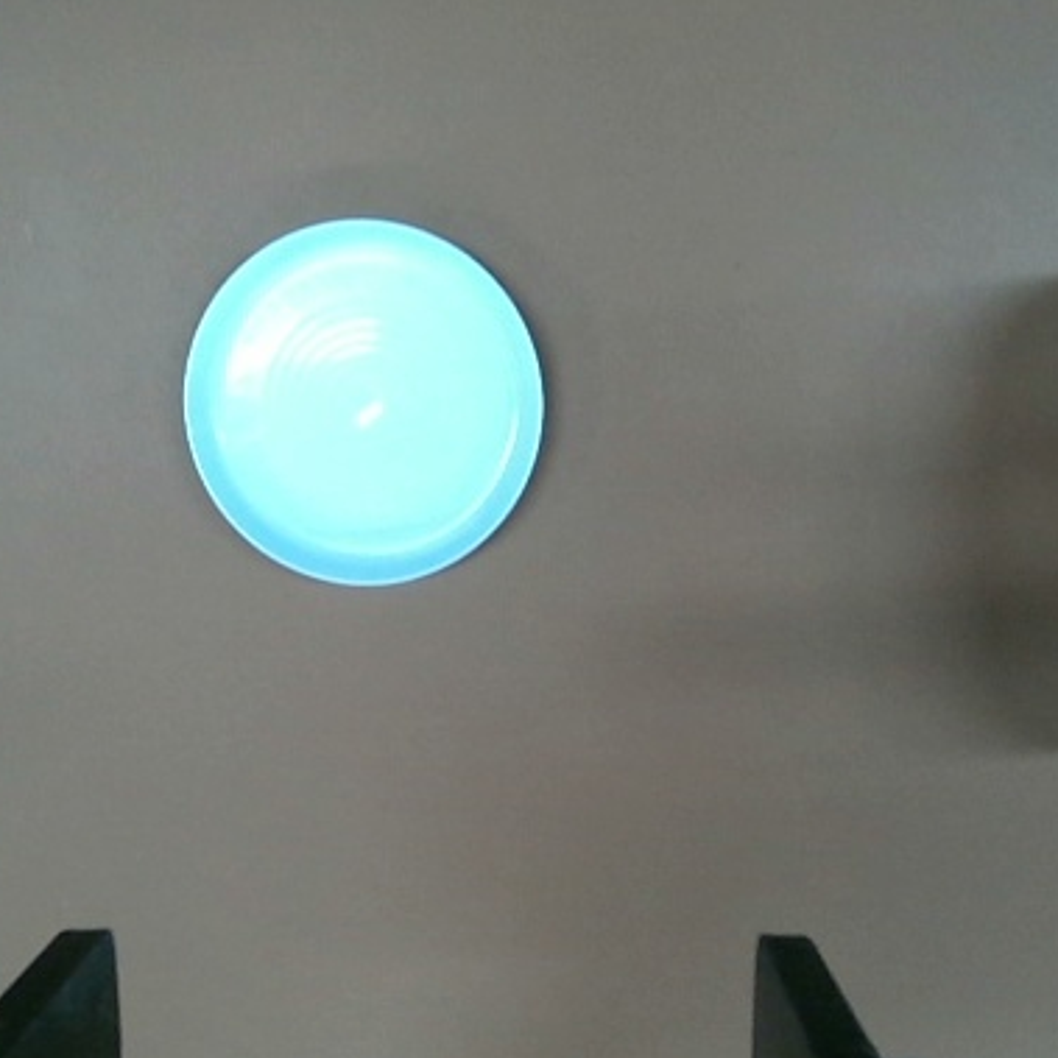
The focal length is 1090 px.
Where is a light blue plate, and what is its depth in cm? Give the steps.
Pixel: (361, 381)
Endpoints: (364, 221), (364, 584)
Size in pixels = 584 - 221 = 363 px
Physical size ~ 18.6 cm
Distance = focal length * physical size / size in pixels = 1090 * 18.6 / 363 = 55.9 cm
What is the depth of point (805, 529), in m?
0.582
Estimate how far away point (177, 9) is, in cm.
53.9
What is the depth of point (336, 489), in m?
0.577
